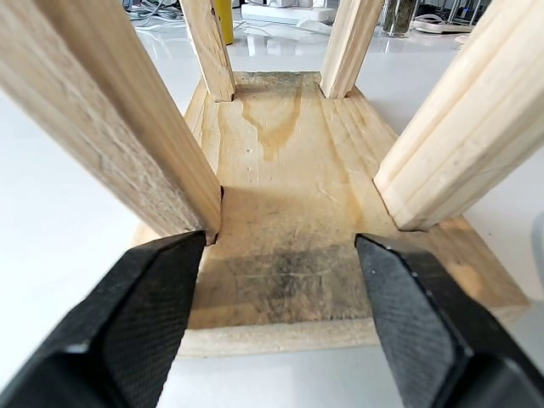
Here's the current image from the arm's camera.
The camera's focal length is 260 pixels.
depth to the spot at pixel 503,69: 70 mm
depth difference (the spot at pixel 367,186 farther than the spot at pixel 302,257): 34 mm
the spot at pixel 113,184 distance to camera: 76 mm
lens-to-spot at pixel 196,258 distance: 89 mm
